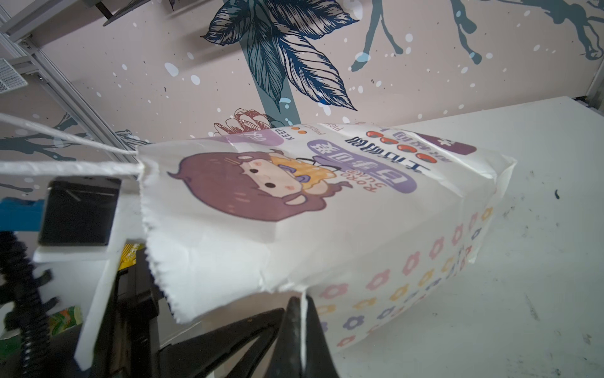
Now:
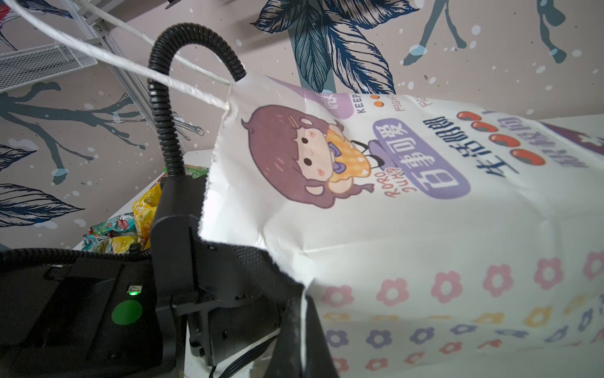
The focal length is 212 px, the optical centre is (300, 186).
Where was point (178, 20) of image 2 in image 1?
[121, 35]
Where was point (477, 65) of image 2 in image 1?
[414, 69]
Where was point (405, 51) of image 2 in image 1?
[352, 58]
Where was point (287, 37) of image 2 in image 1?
[239, 48]
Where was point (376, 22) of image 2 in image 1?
[322, 32]
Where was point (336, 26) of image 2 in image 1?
[286, 37]
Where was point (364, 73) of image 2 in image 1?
[317, 80]
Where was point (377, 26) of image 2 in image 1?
[323, 36]
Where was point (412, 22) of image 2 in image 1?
[355, 31]
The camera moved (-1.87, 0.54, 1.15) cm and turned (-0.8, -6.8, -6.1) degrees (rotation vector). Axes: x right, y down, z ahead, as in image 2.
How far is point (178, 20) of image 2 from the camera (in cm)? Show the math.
Match in image 1: (121, 35)
Lens distortion: small, but non-square pixels can throw off triangulation
Depth ≈ 53.1 cm
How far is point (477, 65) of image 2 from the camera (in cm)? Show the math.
Match in image 1: (414, 69)
Lens distortion: small, but non-square pixels can throw off triangulation
Depth ≈ 38.6 cm
